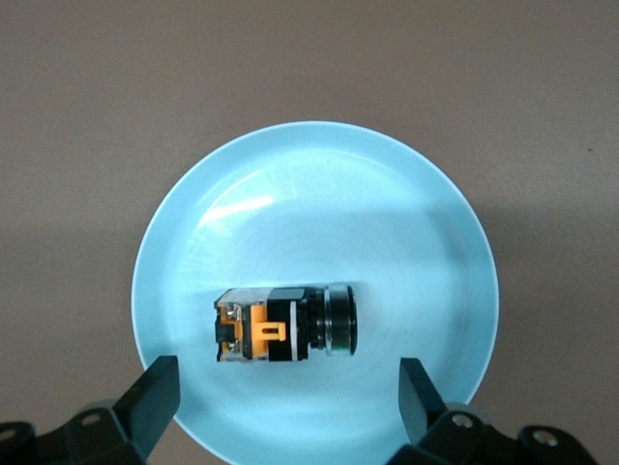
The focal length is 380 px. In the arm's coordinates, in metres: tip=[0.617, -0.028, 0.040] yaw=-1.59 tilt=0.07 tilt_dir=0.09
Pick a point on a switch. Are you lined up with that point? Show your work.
Switch: at (280, 327)
Going straight down, the gripper lands at: (295, 346)
Gap right in the picture: about -0.004 m
Gap up in the picture: about 0.021 m
Picture right, in the arm's axes = (cos(yaw), sin(yaw)) = (cos(-1.59), sin(-1.59)) = (-0.019, -1.000)
Picture up, in the arm's axes = (-sin(yaw), cos(yaw)) = (1.000, -0.019)
Move = gap right * picture right + gap up * picture up = -0.004 * (-0.019, -1.000) + 0.021 * (1.000, -0.019) = (0.021, 0.004) m
Target = tip + move = (0.617, -0.028) + (0.021, 0.004) = (0.638, -0.024) m
Distance to move = sqrt(0.021^2 + 0.004^2) = 0.021 m
Lined up (within 0.02 m)? 0.021 >= 0.02, so no
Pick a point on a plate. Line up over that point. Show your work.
Plate: at (319, 214)
Going straight down, the gripper lands at: (295, 346)
Gap right in the picture: about 0.015 m
Gap up in the picture: about 0.073 m
Picture right, in the arm's axes = (cos(yaw), sin(yaw)) = (cos(-1.59), sin(-1.59)) = (-0.019, -1.000)
Picture up, in the arm's axes = (-sin(yaw), cos(yaw)) = (1.000, -0.019)
Move = gap right * picture right + gap up * picture up = 0.015 * (-0.019, -1.000) + 0.073 * (1.000, -0.019) = (0.073, -0.016) m
Target = tip + move = (0.617, -0.028) + (0.073, -0.016) = (0.690, -0.044) m
Distance to move = sqrt(0.073^2 + (-0.016)^2) = 0.075 m
Already lined up (within 0.02 m)? 0.075 >= 0.02, so no
